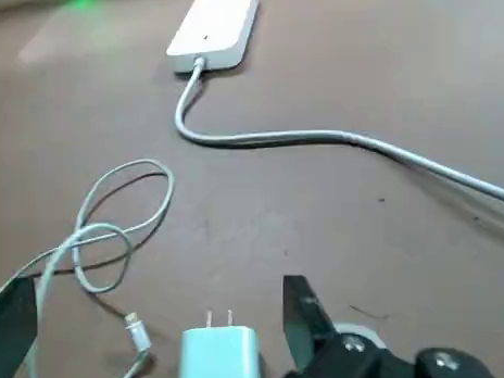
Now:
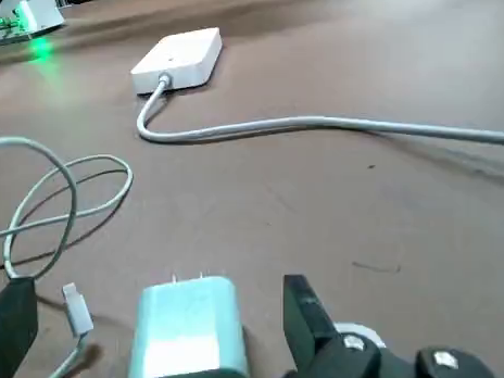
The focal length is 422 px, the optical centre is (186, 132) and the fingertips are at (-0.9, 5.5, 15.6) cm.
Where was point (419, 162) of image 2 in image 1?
[426, 199]
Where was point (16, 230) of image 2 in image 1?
[81, 243]
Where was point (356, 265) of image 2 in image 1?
[353, 308]
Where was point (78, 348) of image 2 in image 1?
[139, 359]
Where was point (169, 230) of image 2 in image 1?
[205, 253]
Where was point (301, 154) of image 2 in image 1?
[323, 176]
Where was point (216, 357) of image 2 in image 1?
out of view
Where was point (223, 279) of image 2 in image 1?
[247, 329]
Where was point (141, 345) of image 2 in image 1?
out of view
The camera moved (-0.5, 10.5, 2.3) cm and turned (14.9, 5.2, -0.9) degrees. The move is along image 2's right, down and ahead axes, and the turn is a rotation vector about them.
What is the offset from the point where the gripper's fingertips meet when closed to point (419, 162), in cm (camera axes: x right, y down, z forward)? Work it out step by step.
Same point in image 1: (426, 199)
Lens distortion: small
Without the rotation = (426, 199) rotated by (-14.9, -5.2, 0.9) degrees = (392, 317)
Disparity in y = 317 − 162 = 155 px
Pixels from centre = 317 − 132 = 185 px
Depth = (focal length × move down − pixels from centre × move ahead) ÷ disparity = (422 × 10.5 − 185 × 2.3) ÷ 155 = (4431 − 425.5) ÷ 155 = 4005.5 ÷ 155 = 25.8 cm
Right of the camera ≈ 14.4 cm
Down from the camera ≈ 1.9 cm
Offset = (right, down, depth) − fingertips = (14.4, 1.9, 25.8) − (-0.9, 5.5, 15.6) = (15.3, -3.6, 10.2) cm
Between the fingers? no
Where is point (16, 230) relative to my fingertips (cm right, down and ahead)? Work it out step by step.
Same point in image 1: (81, 243)
Lens distortion: small
Without the rotation = (81, 243) rotated by (-14.9, -5.2, 0.9) degrees = (21, 375)
Disparity in y = 375 − 230 = 145 px
Pixels from centre = 375 − 132 = 243 px
Depth = (focal length × move down − pixels from centre × move ahead) ÷ disparity = (422 × 10.5 − 243 × 2.3) ÷ 145 = (4431 − 558.9) ÷ 145 = 3872.1 ÷ 145 = 26.7 cm
Right of the camera = (x − centre x) × depth ÷ focal length = (16 − 186) × 26.7 ÷ 422 = -10.8 cm
Down from the camera = (y − centre y) × depth ÷ focal length = (230 − 132) × 26.7 ÷ 422 = 6.2 cm
Offset = (right, down, depth) − fingertips = (-10.8, 6.2, 26.7) − (-0.9, 5.5, 15.6) = (-9.9, 0.7, 11.1) cm
Between the fingers? no
